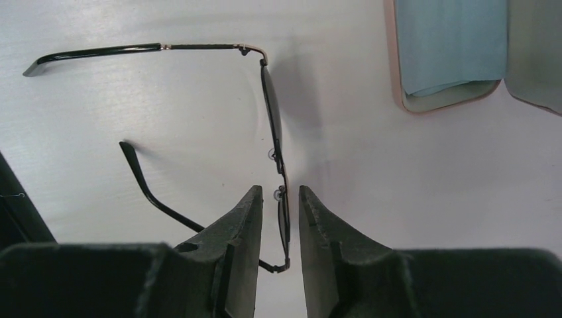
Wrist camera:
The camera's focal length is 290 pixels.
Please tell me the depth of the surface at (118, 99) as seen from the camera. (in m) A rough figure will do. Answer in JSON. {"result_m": 0.18}
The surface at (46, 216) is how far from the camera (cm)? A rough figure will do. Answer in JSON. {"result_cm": 21}
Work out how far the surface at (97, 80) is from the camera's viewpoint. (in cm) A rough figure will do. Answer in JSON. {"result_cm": 18}
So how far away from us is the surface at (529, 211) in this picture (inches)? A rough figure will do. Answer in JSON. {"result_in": 10}
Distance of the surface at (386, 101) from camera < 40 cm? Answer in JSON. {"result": true}
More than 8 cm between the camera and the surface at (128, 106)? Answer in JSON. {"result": true}
